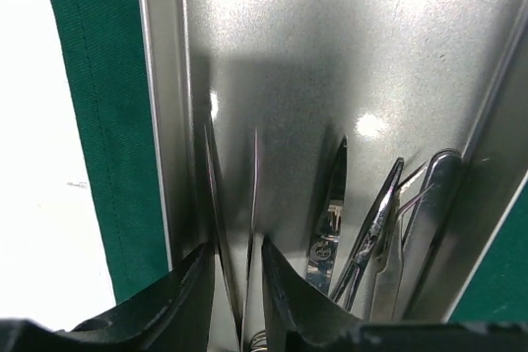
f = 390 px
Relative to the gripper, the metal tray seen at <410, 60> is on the right.
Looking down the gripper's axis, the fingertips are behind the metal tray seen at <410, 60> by 1.5 cm.
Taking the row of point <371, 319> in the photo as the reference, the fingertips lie above it.
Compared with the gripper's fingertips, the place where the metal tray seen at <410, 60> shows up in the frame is higher.
